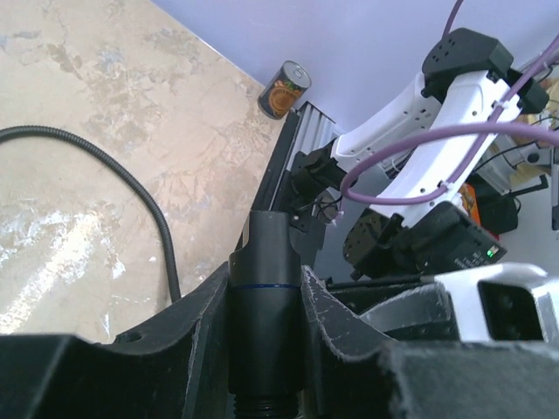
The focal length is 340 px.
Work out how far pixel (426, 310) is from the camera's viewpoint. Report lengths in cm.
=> 20.5 cm
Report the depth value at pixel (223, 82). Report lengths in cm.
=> 74.3 cm
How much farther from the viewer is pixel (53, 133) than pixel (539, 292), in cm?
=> 29.4 cm
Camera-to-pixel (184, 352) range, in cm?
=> 6.4 cm
